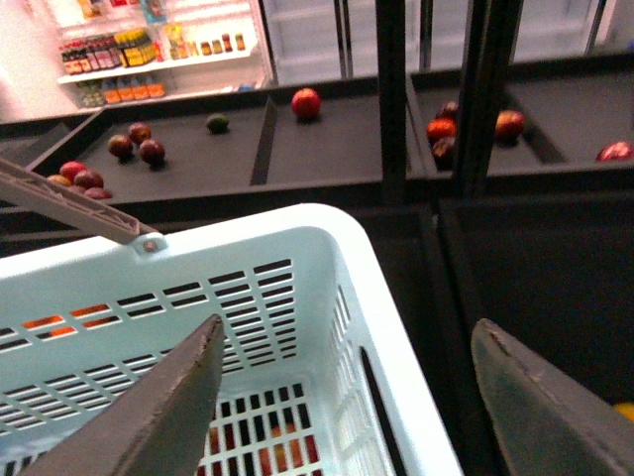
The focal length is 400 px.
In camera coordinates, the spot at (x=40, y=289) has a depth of 229 mm.
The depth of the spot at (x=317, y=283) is 280 mm.
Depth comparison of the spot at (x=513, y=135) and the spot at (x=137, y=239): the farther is the spot at (x=513, y=135).
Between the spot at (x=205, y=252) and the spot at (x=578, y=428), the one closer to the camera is the spot at (x=578, y=428).
